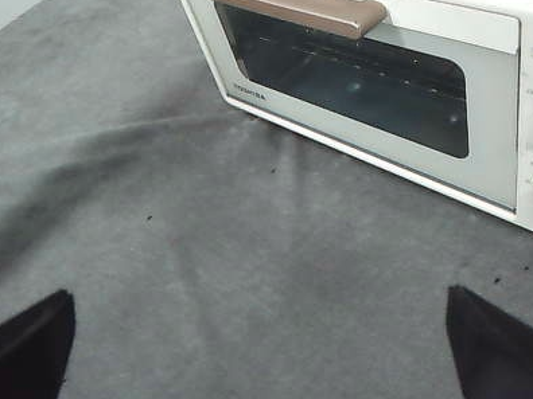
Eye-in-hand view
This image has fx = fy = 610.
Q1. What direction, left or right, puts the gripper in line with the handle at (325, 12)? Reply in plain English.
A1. The handle at (325, 12) lies to the gripper's right.

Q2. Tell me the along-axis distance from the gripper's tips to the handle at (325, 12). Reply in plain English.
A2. Counting only the direction the gripper points, the handle at (325, 12) is ahead of the jaw tips by 27cm.

